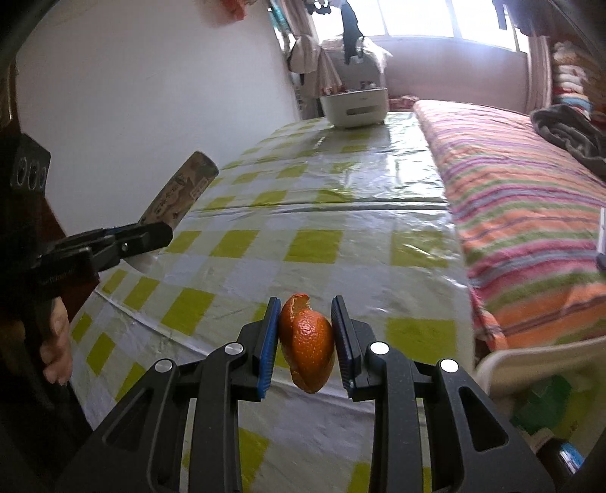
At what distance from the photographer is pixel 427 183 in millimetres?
310

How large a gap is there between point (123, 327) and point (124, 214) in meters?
0.470

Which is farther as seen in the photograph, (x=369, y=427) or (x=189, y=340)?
(x=189, y=340)

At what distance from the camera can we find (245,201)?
397 mm

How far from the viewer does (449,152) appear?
41.8 centimetres

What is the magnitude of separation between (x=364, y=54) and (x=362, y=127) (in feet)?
4.482

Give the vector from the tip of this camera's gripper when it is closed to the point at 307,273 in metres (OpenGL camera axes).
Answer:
(0.002, 0.012, -0.098)

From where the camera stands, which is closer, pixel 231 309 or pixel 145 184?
pixel 231 309

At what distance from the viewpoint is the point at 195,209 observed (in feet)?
1.427

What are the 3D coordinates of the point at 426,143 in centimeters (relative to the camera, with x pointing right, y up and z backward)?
(28.3, 24.3, -44.7)

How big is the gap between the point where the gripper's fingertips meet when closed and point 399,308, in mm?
87

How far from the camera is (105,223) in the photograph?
1.545ft

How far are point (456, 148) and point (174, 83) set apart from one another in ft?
2.986

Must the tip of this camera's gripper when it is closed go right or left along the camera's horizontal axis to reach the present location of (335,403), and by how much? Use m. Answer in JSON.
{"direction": "right", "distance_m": 0.019}

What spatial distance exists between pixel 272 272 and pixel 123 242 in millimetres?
152

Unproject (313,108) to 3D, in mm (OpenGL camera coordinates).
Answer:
(79, 1167, -1689)

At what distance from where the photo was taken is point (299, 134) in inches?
28.44

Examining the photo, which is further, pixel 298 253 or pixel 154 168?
pixel 154 168

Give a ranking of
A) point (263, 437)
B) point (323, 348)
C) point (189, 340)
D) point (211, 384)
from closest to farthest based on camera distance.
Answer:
point (211, 384) → point (323, 348) → point (263, 437) → point (189, 340)

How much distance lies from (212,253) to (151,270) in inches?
4.60

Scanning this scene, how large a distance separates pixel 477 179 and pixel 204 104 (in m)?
0.931

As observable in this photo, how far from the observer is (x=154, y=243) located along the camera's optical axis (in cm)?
14.1

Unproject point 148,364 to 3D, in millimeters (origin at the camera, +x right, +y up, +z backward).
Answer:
(-157, -116, -174)

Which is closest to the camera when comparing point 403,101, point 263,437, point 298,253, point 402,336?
point 263,437

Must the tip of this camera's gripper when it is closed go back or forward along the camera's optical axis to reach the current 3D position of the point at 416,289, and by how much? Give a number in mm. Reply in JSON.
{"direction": "forward", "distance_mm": 52}

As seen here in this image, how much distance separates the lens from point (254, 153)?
656mm

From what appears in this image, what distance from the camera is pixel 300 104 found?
1.464 metres
